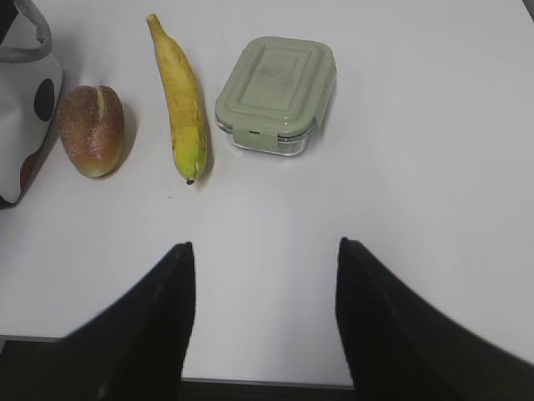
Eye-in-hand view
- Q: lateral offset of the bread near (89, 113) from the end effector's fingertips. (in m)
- My estimate is 0.173 m to the left.
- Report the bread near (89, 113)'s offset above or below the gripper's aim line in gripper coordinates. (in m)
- Move 0.034 m down.
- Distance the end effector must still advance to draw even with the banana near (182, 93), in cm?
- Approximately 36.6 cm.
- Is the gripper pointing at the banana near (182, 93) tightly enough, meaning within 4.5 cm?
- no
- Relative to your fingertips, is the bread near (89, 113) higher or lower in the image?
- In the image, the bread near (89, 113) appears higher than the fingertips.
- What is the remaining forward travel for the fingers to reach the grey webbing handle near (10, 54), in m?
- Still 0.305 m.
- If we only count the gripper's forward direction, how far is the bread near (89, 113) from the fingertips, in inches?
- Close to 12.5 in.
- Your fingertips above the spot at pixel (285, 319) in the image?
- Yes.
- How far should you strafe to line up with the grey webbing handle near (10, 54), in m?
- I'd say 0.230 m to the left.
